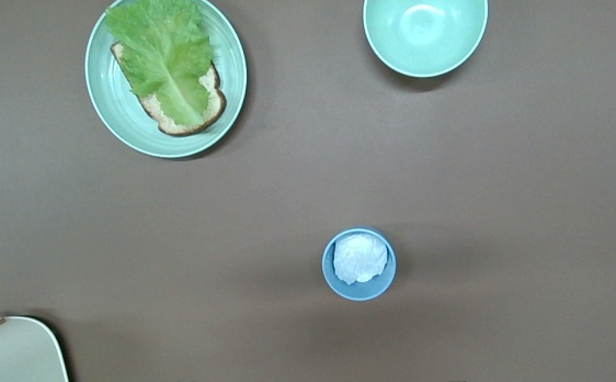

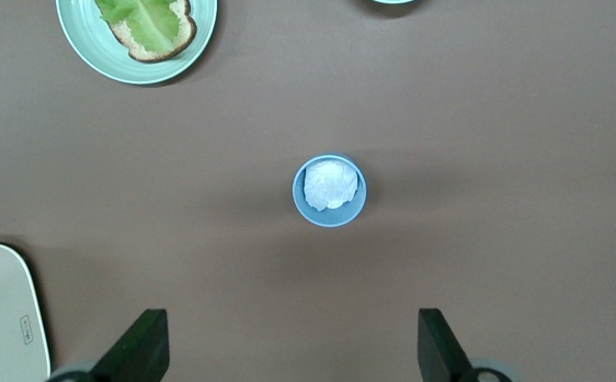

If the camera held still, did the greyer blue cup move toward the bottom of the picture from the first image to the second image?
No.
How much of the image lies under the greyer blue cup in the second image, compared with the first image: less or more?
More.
